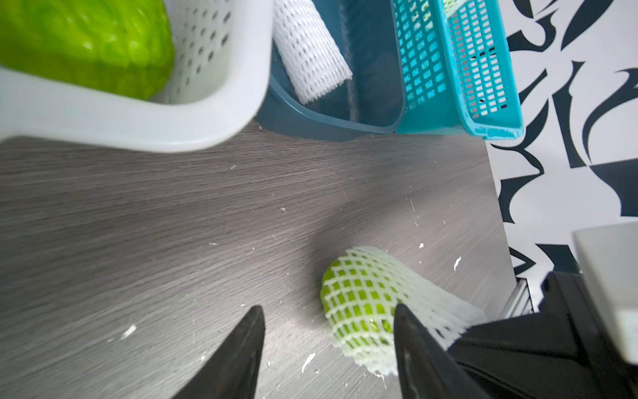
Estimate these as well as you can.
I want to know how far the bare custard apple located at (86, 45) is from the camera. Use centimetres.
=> 8.8 cm
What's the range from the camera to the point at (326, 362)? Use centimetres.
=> 20.4 cm
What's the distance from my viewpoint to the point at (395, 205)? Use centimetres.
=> 30.0 cm
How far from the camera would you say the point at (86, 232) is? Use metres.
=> 0.124 m
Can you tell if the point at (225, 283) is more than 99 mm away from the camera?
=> yes
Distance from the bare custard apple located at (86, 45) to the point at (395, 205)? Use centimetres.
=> 29.3 cm
